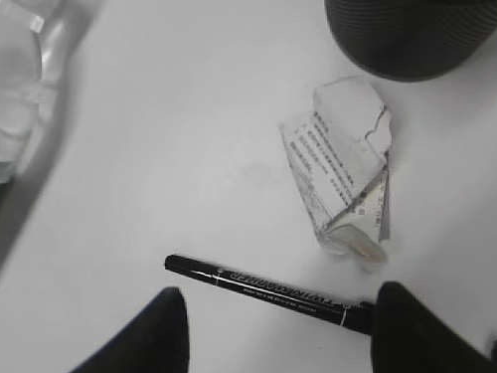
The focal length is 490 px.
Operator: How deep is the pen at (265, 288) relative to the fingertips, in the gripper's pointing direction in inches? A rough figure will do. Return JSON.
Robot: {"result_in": 4}
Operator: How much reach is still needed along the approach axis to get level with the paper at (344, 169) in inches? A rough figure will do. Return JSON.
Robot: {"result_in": 4}
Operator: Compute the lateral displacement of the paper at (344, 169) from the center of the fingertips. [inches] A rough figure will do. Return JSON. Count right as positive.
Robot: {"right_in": 1}
